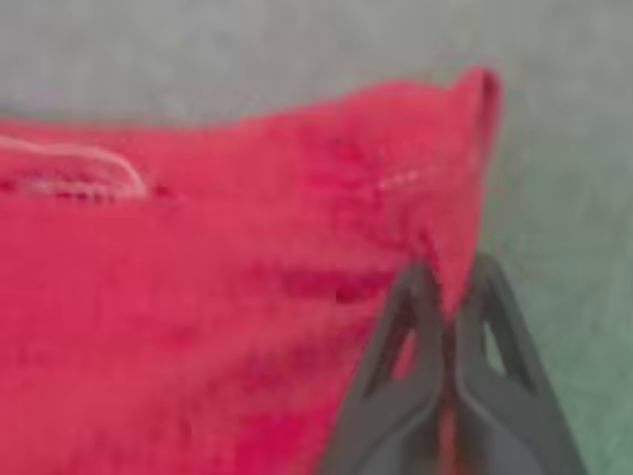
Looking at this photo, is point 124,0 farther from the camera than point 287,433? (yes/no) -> Yes
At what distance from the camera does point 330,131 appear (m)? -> Estimated at 0.119m.
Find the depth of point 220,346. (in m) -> It's 0.119m away.
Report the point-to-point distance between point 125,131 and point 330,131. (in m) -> Estimated: 0.036m.
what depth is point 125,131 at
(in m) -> Looks like 0.130m.
